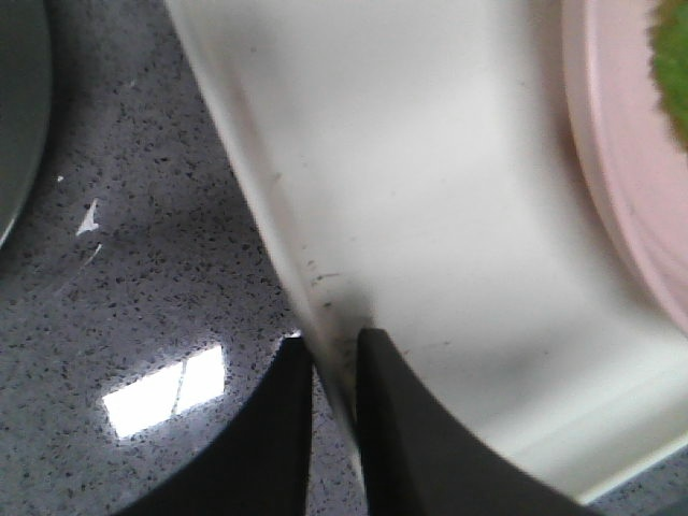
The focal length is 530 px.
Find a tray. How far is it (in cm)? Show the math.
Position in the image: (431, 162)
Edge pixels: (284, 289), (577, 169)
Span in the image = √((577 − 284)² + (289 − 169)²) = 317 px
Physical span ≈ 7.7 cm
Depth = focal length × physical span ÷ span in the image = 530 × 7.7 ÷ 317 = 12.9 cm
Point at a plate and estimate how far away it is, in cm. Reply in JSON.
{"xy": [625, 162], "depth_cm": 12.3}
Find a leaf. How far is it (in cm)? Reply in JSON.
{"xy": [673, 42], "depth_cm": 11.8}
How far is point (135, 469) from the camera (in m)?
0.202
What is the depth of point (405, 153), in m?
0.123
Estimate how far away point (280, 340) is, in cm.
20.4
